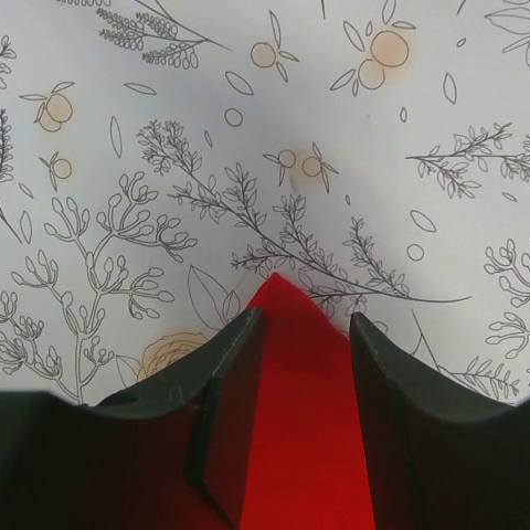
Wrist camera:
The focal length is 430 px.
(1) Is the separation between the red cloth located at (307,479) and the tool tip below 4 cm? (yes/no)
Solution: No.
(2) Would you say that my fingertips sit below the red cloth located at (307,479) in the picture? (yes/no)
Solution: No.
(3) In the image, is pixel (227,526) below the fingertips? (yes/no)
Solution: Yes.
